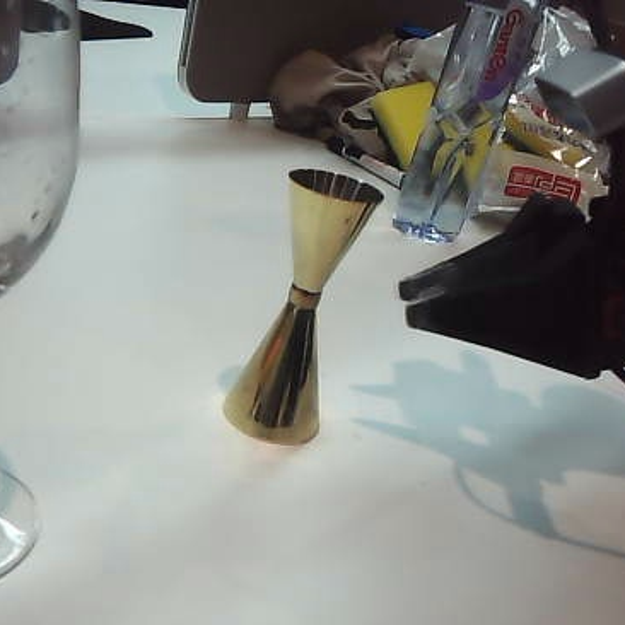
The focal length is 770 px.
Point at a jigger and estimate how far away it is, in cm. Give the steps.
Location: (270, 405)
Edge pixels: (264, 439), (339, 175)
Size in pixels = √((339 − 264)² + (439 − 175)²) = 274 px
Real size ≈ 13.0 cm
Distance from the camera = focal length × real size ÷ size in pixels = 770 × 13.0 ÷ 274 = 36.5 cm
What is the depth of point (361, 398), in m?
0.438
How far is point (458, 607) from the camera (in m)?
0.314
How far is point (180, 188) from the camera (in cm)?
67.8
